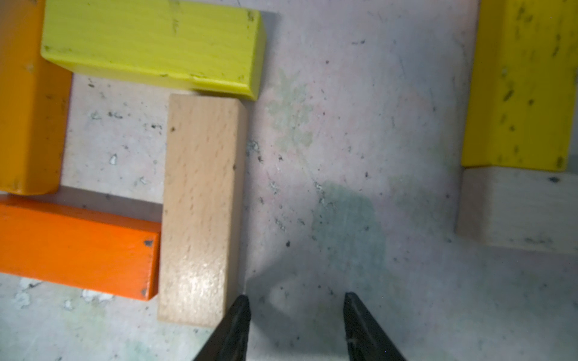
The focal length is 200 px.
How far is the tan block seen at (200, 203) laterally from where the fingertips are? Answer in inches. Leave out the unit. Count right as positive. -1.5
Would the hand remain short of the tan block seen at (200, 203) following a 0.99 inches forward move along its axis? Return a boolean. false
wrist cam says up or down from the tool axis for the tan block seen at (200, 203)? up
